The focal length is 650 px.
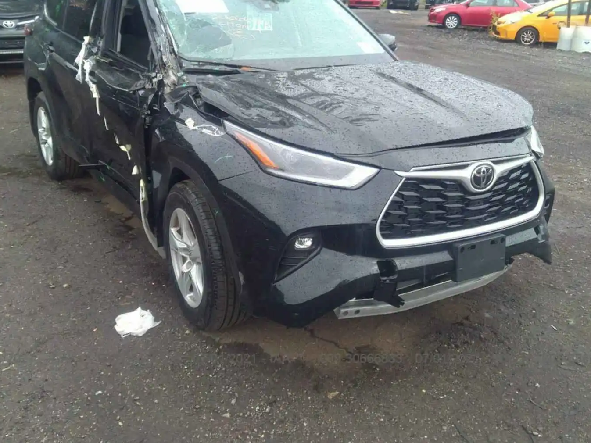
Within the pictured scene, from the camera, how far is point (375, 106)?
3302mm

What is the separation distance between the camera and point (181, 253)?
361cm

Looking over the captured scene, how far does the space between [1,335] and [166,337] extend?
91cm

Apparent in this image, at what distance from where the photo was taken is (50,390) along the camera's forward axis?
319cm

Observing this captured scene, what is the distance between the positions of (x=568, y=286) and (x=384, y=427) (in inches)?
75.4

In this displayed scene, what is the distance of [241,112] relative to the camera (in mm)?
3172

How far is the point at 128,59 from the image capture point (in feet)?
13.6

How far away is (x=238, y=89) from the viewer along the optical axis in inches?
137

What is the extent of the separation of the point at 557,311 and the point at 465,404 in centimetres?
115

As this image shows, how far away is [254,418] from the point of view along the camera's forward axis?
3007 millimetres

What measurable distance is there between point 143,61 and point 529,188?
2.39 metres

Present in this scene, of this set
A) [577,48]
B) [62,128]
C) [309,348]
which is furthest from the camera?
[577,48]

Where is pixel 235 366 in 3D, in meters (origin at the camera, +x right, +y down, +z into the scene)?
(-0.31, 0.74, 3.36)

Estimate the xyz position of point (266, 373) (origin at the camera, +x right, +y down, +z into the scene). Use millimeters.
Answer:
(-143, 769, 3306)

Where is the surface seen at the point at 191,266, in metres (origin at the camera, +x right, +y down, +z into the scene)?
(-0.56, 0.24, 3.55)

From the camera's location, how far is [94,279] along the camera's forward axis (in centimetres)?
427

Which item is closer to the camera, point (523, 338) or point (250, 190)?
point (250, 190)

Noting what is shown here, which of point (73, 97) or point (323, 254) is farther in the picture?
point (73, 97)

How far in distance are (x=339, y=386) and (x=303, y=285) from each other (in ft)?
2.10

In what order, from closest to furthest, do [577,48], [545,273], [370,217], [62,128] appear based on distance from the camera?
[370,217]
[545,273]
[62,128]
[577,48]

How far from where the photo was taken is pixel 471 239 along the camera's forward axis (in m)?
3.11

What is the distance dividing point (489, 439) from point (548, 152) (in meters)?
5.09

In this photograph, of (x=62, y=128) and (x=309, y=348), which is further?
(x=62, y=128)
